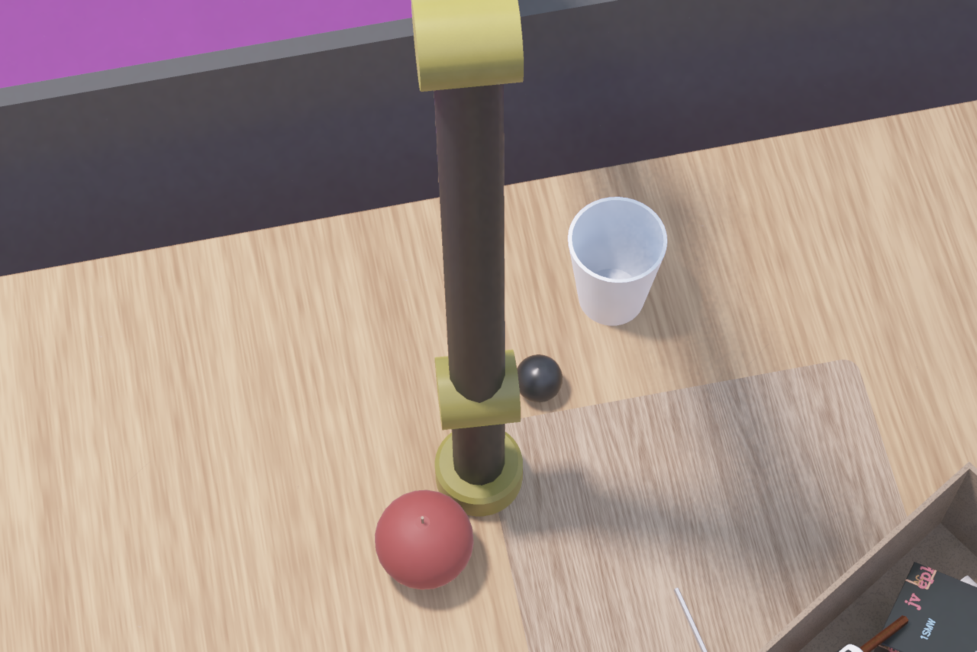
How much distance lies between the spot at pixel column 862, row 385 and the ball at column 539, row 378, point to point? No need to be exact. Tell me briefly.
roughly 0.3 m
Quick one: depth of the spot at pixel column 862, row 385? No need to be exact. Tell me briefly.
Around 1.8 m.
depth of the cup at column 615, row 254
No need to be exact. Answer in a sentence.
It's 1.8 m away.
